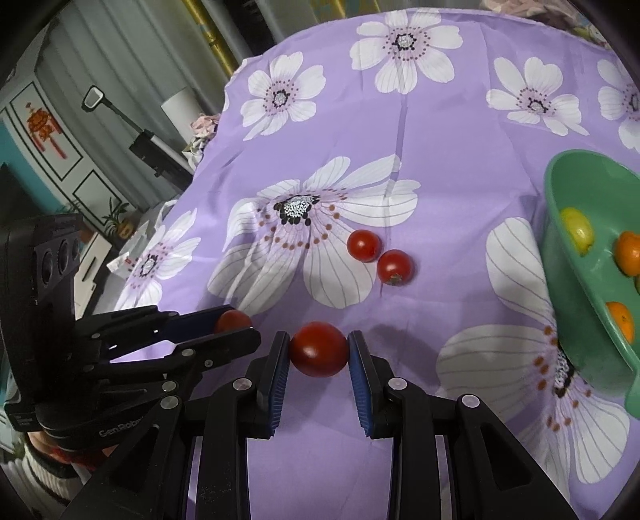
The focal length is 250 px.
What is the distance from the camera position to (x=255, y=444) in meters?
0.150

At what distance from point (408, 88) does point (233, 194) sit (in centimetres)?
40.3

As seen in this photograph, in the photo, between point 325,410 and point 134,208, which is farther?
point 134,208

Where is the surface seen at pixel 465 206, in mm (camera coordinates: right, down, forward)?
(123, -57, 175)

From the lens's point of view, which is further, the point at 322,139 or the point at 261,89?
the point at 261,89

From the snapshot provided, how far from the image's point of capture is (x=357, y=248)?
206 millimetres

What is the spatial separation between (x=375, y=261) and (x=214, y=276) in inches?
6.12

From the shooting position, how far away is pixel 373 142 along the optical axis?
320mm

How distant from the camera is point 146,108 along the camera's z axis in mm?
970

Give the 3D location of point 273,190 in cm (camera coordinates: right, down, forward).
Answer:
(-6.5, -12.0, 33.2)

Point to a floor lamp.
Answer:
(120,116)

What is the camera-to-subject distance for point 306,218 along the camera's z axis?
0.804 ft

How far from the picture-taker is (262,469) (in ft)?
0.446

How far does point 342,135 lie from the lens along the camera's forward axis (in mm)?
366

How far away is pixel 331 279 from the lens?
8.60 inches

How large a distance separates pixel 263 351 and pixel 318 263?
0.095 m

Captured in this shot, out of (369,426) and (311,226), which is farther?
(311,226)

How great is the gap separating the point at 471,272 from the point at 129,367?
0.223 metres
